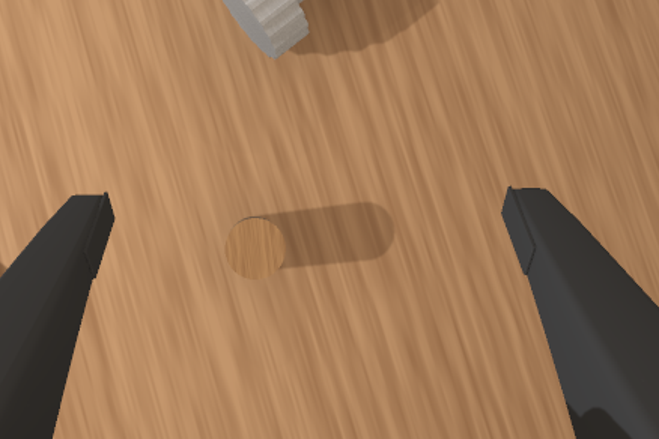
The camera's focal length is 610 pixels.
### Could you tell me how far to the left or right the cylinder is from the fingers?
1.5 cm left

### How far ahead along the tool axis is the cylinder from the TCP?
roughly 5.7 cm

